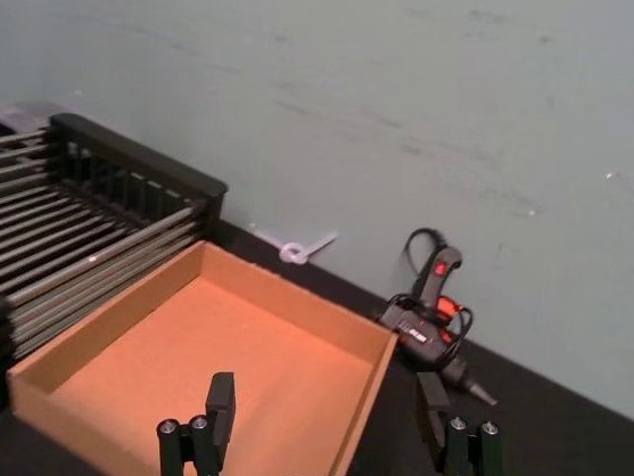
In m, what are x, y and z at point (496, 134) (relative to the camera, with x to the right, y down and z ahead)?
(0.150, -0.086, 0.378)

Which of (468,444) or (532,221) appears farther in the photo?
(532,221)

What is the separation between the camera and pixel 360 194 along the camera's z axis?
45.4 centimetres

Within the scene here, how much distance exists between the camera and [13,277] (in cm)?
36.7

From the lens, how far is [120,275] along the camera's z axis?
0.338 metres

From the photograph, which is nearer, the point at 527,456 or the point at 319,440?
the point at 319,440

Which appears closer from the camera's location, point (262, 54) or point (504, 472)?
point (504, 472)

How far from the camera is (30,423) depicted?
26.9cm

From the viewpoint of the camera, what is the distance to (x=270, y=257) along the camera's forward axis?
19.71 inches

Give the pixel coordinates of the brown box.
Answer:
(206, 370)

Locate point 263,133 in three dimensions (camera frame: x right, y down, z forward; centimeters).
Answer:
(-5.7, -11.0, 47.9)

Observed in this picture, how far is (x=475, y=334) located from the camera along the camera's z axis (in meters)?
0.457

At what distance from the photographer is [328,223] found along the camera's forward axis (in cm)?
48.4

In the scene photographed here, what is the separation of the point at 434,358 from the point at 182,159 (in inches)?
14.41

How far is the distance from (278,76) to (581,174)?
0.939ft

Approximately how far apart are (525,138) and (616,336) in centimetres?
19.5

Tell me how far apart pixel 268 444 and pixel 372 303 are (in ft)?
0.686

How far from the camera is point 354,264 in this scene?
488 millimetres
